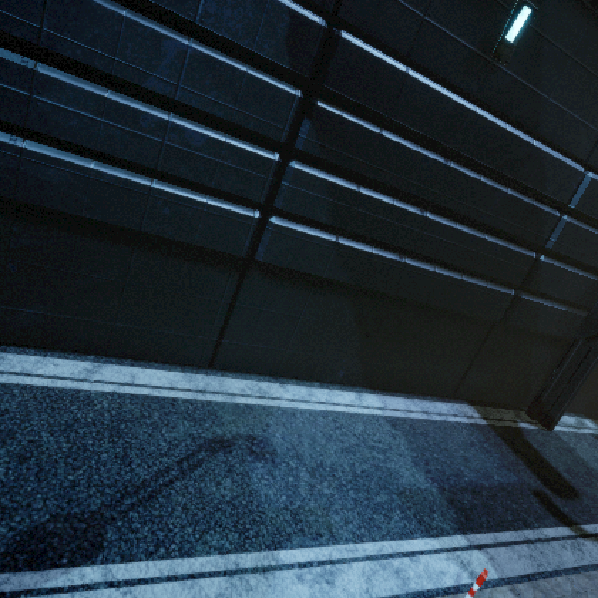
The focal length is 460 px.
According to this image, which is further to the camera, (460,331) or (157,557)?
(460,331)

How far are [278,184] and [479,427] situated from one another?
7115 millimetres

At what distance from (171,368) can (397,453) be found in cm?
431

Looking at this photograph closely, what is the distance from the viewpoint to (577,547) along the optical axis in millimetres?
7399

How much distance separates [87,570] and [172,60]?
5.83m

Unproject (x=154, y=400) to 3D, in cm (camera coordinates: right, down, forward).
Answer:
(-217, 157, 727)

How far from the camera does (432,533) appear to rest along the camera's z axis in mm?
6607

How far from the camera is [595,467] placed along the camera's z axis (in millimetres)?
10290

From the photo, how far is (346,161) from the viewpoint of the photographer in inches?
283

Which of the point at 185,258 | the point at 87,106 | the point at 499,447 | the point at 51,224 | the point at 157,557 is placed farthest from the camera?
the point at 499,447

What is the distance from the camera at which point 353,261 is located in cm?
806

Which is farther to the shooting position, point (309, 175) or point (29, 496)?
point (309, 175)

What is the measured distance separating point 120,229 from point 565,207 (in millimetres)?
8554

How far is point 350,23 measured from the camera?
6492 mm

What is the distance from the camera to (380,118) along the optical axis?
23.3 ft

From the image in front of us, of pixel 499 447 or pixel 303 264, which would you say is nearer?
pixel 303 264

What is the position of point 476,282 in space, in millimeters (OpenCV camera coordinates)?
(3723, -338, 9146)

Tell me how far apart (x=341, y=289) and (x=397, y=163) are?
98.0 inches

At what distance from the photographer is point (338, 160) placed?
7138mm

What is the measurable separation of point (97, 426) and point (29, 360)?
5.47 ft

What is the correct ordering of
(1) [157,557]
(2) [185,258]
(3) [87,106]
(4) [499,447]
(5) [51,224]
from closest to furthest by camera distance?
(1) [157,557] → (3) [87,106] → (5) [51,224] → (2) [185,258] → (4) [499,447]

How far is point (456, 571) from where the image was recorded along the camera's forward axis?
611 cm

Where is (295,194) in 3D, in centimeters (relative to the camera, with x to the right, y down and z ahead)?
(-1, -164, 720)
